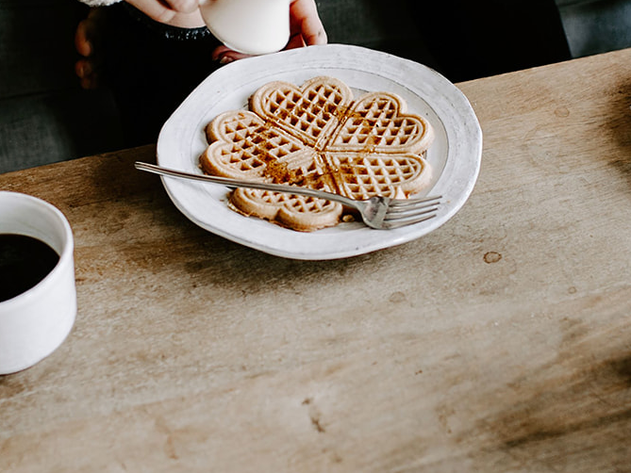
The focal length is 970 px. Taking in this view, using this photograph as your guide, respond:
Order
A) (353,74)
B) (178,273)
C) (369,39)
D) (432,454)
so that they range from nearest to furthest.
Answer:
(432,454)
(178,273)
(353,74)
(369,39)

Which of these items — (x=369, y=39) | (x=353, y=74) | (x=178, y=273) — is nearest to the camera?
(x=178, y=273)

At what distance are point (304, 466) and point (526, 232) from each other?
0.95ft

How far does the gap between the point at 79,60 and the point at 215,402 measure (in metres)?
0.76

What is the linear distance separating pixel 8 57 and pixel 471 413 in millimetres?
912

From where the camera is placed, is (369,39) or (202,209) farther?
(369,39)

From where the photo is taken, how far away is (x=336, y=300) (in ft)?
2.57

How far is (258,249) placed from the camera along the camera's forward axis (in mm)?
802

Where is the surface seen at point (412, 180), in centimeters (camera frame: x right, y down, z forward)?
(9, -5, 85)

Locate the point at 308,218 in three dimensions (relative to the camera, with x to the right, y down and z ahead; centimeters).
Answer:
(0, -2, 81)

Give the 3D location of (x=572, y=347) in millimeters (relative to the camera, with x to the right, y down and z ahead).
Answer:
(196, 84, 737)

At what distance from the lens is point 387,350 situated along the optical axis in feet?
2.44

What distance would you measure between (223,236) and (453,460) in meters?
0.27

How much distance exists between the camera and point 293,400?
72 cm

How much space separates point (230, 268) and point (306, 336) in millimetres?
98

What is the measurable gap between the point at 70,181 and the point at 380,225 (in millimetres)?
291

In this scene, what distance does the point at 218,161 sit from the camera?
0.86 meters

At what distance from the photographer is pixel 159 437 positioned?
27.5 inches

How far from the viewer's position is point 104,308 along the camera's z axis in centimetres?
78

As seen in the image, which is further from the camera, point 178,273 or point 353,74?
point 353,74

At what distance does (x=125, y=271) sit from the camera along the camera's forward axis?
0.81 m

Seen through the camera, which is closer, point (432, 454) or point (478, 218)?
point (432, 454)

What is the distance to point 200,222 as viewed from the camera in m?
0.81
